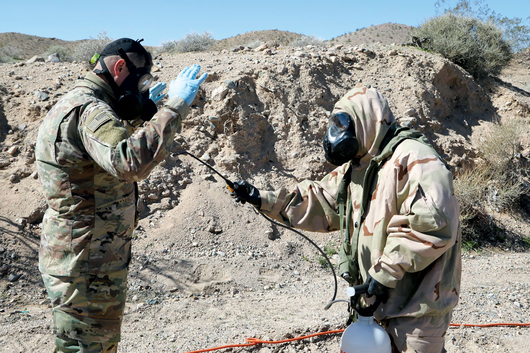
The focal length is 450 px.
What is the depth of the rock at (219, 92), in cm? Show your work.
Edge pixels: (211, 99), (228, 88)
True size ≈ 32.8 cm
Size in the image = √((228 - 211)² + (99 - 88)²) = 20 px
Distance from the camera = focal length × true size / size in the image = 450 × 32.8 / 20 = 738.0 cm
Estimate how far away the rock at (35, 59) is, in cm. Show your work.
Edge pixels: (26, 62), (44, 60)
True size ≈ 36.6 cm
Size in the image = √((44 - 26)² + (62 - 60)²) = 18 px
Distance from the camera = focal length × true size / size in the image = 450 × 36.6 / 18 = 915.0 cm
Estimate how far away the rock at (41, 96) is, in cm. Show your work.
Edge pixels: (34, 93), (49, 98)
True size ≈ 24.3 cm
Size in the image = √((49 - 34)² + (98 - 93)²) = 16 px
Distance from the camera = focal length × true size / size in the image = 450 × 24.3 / 16 = 683.4 cm
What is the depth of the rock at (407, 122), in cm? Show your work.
Edge pixels: (398, 121), (416, 122)
True size ≈ 32.0 cm
Size in the image = √((416 - 398)² + (122 - 121)²) = 18 px
Distance from the camera = focal length × true size / size in the image = 450 × 32.0 / 18 = 800.0 cm
